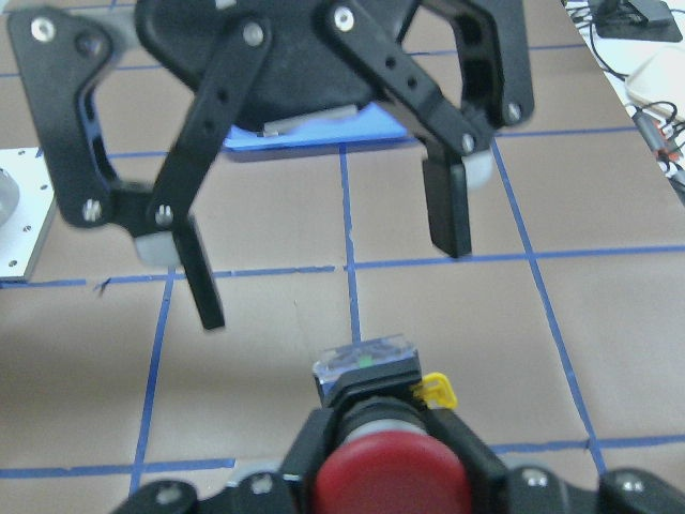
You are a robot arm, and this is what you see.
**how about point (132,126), is it farther than 2 m from the camera
Write 1 for yes and 0 for no.**
0

**0.05 m — is point (381,478) closer than that to the camera? Write 1 for yes and 0 for no.**
0

**Which sits in front relative to the camera, point (571,238) or point (165,373)?**
point (165,373)

**is the camera less than 0.08 m away from point (223,498)
Write 1 for yes and 0 for no.**
0

**Is point (660,190) at less than 0.3 m from the camera? Write 1 for yes and 0 for no.**
0

**What's the camera's distance to point (480,103), in m?**
0.17

